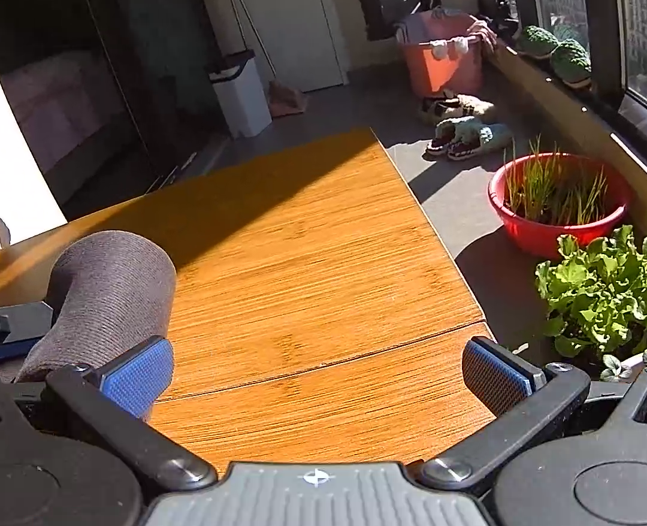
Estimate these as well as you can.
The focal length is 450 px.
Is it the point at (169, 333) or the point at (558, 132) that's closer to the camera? The point at (169, 333)
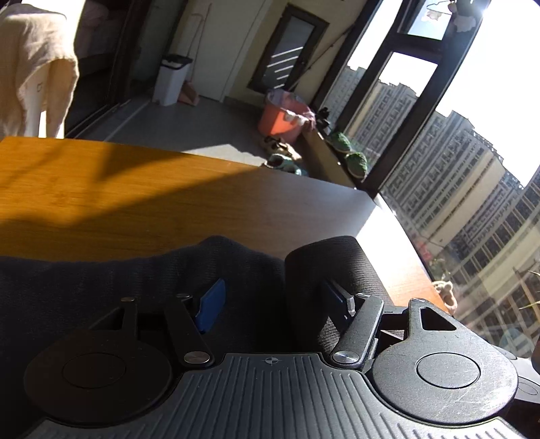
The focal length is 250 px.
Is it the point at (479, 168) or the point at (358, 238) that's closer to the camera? The point at (358, 238)
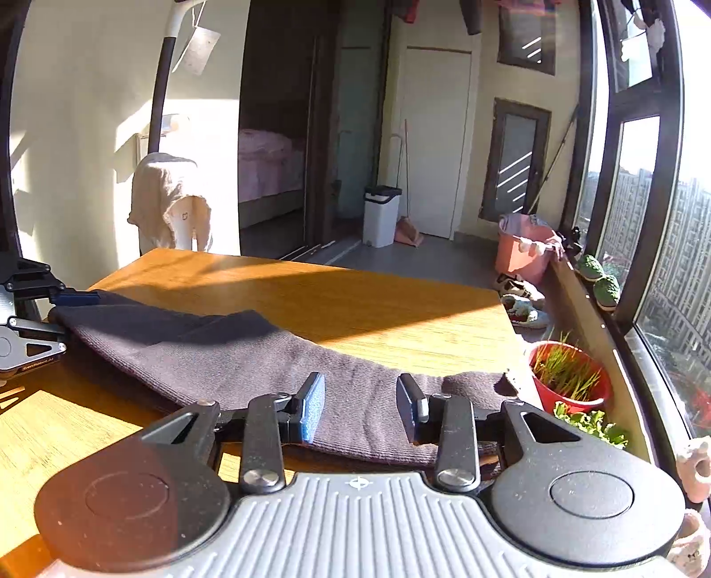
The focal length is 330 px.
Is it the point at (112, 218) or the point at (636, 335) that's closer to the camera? The point at (112, 218)
